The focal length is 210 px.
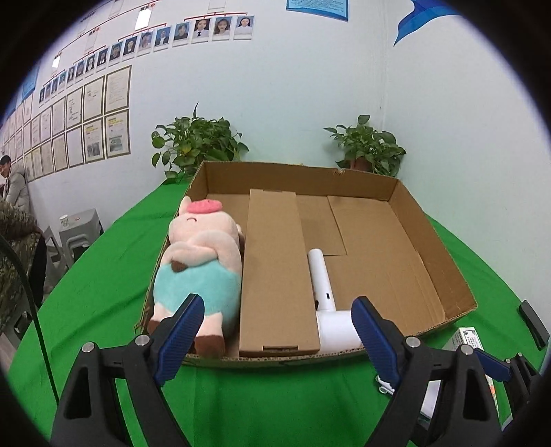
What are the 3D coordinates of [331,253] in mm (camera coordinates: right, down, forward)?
(91, 27, 353)

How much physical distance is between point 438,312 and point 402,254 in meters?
0.138

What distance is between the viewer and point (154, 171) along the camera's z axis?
1.156 m

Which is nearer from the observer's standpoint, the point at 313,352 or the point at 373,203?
the point at 313,352

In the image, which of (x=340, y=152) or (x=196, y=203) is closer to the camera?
(x=196, y=203)

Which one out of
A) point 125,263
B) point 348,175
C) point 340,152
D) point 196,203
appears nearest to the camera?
point 196,203

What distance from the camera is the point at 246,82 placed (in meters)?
0.951

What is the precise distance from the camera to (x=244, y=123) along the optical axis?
1.078 m

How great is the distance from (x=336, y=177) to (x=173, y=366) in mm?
444

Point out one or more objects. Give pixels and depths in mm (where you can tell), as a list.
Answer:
- shallow cardboard box [444, 275]: 290 mm
- white hair dryer [327, 303]: 242 mm
- pink plush pig [200, 261]: 201 mm
- small printed packet [468, 339]
- long brown carton [276, 275]: 234 mm

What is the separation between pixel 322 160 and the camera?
1230mm

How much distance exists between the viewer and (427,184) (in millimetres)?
788

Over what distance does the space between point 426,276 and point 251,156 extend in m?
1.113

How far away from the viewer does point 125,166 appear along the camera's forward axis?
1106 mm

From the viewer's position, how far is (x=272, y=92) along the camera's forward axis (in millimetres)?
993

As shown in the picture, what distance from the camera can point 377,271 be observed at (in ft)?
1.088

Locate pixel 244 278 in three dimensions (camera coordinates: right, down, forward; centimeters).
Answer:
(-3.6, 4.4, 22.6)

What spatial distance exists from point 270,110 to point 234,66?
0.362 metres
